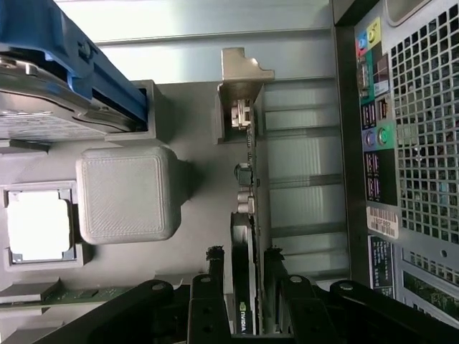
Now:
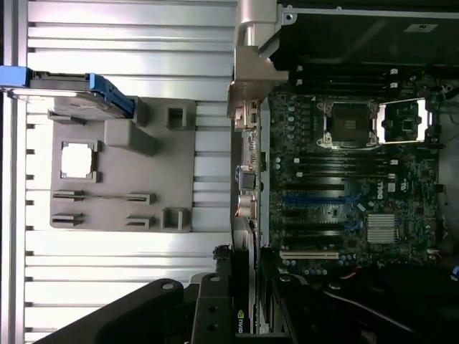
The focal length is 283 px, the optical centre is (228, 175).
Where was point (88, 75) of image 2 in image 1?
out of view
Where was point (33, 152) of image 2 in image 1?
out of view
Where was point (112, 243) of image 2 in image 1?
out of view
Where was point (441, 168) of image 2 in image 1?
out of view
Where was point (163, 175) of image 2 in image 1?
[215, 233]
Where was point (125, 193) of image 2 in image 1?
[144, 277]
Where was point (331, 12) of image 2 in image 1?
out of view
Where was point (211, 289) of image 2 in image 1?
on the gripper
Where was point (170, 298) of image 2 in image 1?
on the gripper
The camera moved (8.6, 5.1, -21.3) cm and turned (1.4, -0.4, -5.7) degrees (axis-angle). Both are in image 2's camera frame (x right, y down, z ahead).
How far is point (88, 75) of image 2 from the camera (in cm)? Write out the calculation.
Match in image 1: out of view, so can't triangulate
Depth ≈ 28.6 cm
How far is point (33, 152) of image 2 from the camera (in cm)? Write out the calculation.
Match in image 1: out of view, so can't triangulate
Depth ≈ 44.2 cm
